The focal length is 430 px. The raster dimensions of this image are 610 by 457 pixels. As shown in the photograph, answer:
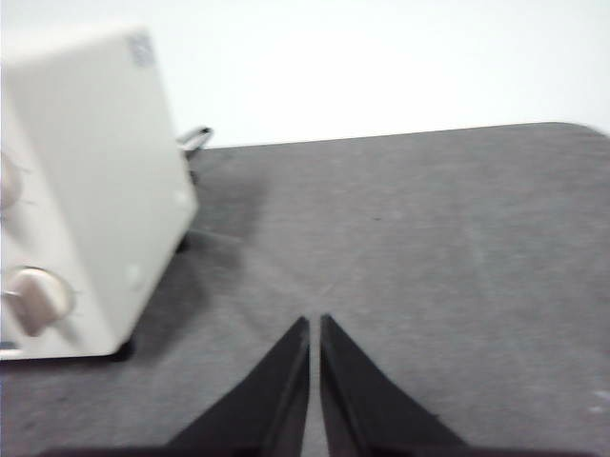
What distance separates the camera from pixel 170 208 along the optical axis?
0.36 metres

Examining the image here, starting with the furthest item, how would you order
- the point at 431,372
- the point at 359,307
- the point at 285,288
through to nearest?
the point at 285,288 → the point at 359,307 → the point at 431,372

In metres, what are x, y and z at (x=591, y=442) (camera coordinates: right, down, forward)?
(0.147, 0.113, 0.225)

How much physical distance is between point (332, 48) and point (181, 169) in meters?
0.33

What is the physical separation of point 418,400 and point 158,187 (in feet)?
0.80

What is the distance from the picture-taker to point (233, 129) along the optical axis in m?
0.67

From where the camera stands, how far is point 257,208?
0.50 m

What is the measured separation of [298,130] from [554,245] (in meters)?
0.41

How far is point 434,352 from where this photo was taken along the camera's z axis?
28.7 cm

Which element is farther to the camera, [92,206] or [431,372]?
[431,372]

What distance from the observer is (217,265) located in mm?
398

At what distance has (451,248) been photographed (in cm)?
39.4

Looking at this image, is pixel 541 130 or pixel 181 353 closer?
pixel 181 353

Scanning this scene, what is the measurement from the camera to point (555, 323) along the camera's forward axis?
0.30 m

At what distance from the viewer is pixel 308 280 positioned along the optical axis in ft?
1.20

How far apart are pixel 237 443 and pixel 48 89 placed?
0.21 meters

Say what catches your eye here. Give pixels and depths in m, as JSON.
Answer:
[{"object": "oven", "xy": [86, 191], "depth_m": 0.238}]

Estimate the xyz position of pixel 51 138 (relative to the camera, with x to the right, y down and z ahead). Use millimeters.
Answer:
(-127, -43, 211)
